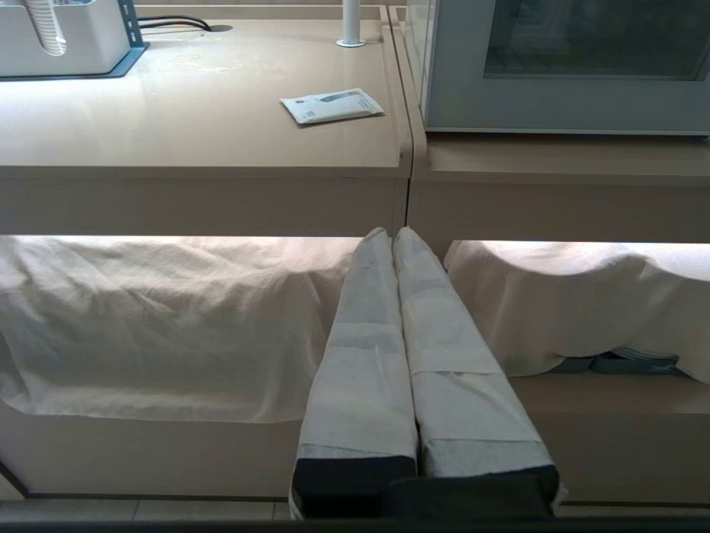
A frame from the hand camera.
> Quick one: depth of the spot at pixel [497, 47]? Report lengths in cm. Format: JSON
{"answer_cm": 53}
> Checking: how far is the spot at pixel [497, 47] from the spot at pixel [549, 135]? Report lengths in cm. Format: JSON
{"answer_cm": 14}
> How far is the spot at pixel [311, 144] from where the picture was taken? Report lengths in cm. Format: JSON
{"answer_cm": 59}
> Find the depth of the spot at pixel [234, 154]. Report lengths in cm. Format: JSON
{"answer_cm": 57}
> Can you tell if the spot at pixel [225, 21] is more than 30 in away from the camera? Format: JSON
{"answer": true}
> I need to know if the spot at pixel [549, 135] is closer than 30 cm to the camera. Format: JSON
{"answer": false}
